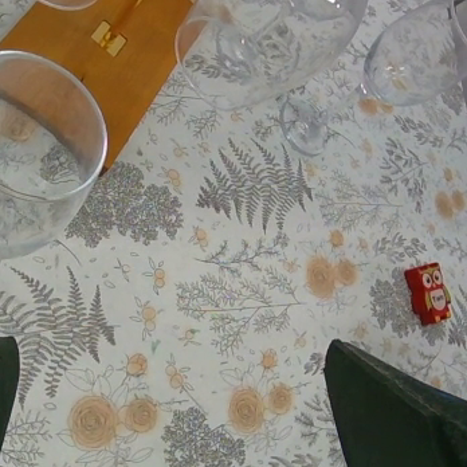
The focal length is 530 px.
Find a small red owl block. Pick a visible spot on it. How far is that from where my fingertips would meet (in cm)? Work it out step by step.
Where the fingertips would meet: at (172, 353), depth ~ 14.9 cm
Small red owl block: at (431, 297), depth ~ 62.3 cm
Ahead = object depth - fingertip depth = 62.3 - 14.9 = 47.4 cm
Right of the fingertips ~ 30.4 cm
Down from the fingertips ~ -0.9 cm
Distance = sqrt(ahead**2 + right**2 + down**2) = sqrt(47.4**2 + 30.4**2 + (-0.9)**2) = 56.3 cm
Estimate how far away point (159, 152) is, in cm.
47.6
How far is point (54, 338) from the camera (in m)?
0.393
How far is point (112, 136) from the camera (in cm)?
43.0
